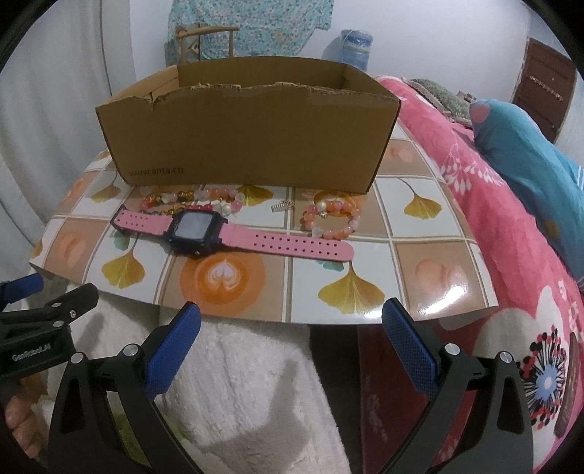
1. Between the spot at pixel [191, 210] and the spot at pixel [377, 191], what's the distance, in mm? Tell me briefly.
Around 196mm, point to point.
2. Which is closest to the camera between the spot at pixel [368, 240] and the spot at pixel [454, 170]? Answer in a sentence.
The spot at pixel [368, 240] is the nearer one.
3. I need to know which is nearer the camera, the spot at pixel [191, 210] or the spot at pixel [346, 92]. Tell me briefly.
The spot at pixel [346, 92], it seems.
